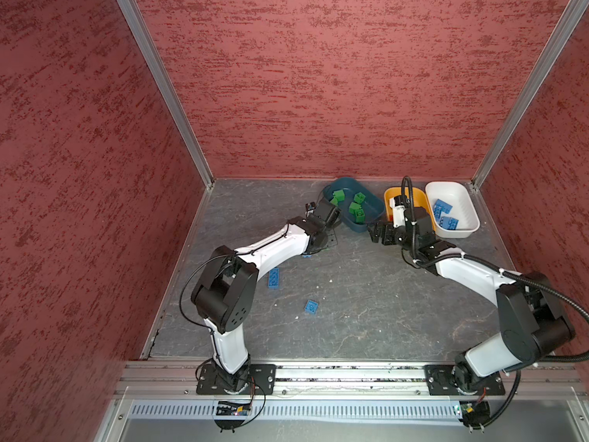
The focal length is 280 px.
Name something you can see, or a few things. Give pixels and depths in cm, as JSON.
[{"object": "green brick", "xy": [354, 208], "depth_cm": 110.6}, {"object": "blue long brick", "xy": [311, 306], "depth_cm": 87.5}]
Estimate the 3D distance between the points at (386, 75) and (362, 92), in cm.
9.2
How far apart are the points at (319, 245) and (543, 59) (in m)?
0.875
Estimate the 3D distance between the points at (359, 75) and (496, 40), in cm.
40.9
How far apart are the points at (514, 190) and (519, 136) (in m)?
0.196
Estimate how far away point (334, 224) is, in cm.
79.3
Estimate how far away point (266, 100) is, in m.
0.976
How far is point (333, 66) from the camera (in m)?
0.876
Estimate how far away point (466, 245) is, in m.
1.038
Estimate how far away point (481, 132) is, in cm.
108.0
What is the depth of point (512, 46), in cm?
84.1
